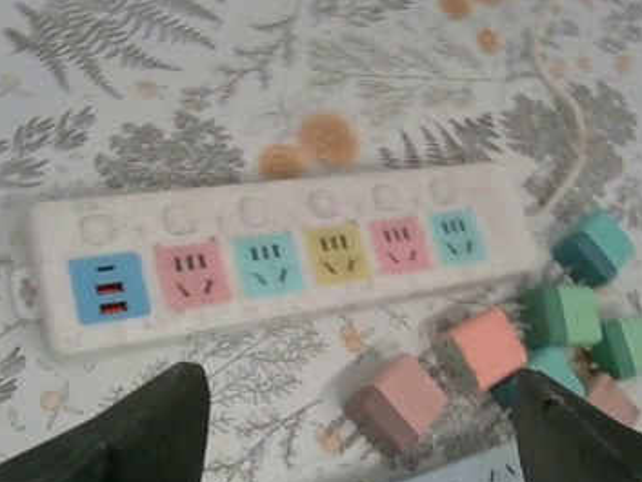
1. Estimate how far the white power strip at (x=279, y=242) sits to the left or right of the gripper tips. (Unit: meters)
left by 0.045
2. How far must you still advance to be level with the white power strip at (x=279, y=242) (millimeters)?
192
